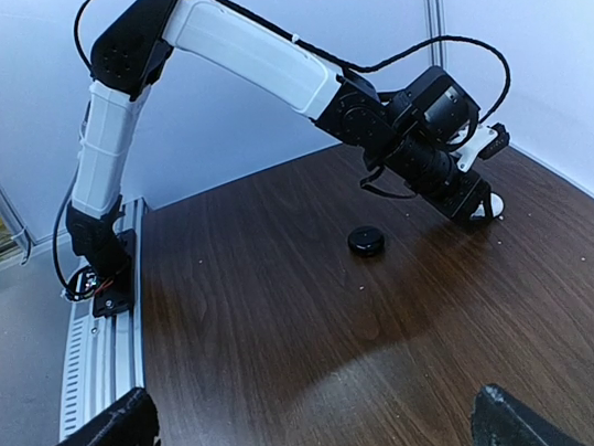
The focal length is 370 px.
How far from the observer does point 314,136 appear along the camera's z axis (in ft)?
2.63

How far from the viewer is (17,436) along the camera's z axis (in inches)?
13.35

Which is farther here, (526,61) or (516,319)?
(526,61)

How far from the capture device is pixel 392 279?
1.478ft

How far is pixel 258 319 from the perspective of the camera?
1.463 feet

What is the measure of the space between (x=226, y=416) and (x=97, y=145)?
0.34m

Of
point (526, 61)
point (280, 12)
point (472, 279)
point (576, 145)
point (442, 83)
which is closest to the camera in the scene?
point (442, 83)

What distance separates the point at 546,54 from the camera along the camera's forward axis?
19.31 inches

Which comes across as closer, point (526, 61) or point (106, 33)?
point (106, 33)

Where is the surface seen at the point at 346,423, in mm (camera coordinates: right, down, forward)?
(46, 191, 321)

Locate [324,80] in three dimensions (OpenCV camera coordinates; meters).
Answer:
(0.026, -0.136, 0.338)

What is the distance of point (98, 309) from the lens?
0.49 m

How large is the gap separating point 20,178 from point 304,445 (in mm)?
711

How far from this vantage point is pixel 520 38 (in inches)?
20.81

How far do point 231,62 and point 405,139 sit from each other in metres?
0.19

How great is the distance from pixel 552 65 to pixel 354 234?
447 millimetres

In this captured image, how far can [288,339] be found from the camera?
415 millimetres

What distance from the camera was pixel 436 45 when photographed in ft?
2.44

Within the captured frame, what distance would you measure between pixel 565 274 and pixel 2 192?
98.7cm

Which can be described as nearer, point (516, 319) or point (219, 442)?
point (219, 442)

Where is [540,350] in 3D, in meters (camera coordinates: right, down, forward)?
(0.256, 0.137, 0.322)

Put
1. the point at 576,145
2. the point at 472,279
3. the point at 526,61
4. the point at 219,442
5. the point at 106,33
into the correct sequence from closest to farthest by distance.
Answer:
the point at 106,33 → the point at 219,442 → the point at 472,279 → the point at 576,145 → the point at 526,61

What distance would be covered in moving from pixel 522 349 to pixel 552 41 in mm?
490
